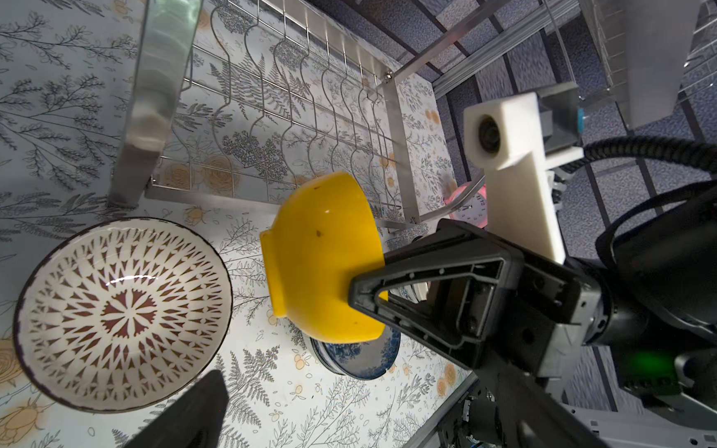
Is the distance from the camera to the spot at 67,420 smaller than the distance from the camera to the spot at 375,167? Yep
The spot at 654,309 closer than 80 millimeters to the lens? Nope
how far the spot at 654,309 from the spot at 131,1 499 millimeters
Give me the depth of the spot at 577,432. 65 millimeters
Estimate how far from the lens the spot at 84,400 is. 157 millimeters
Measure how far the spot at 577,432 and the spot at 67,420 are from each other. 297 millimeters
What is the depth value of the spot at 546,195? 139 millimeters
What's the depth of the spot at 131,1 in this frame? 291 millimeters
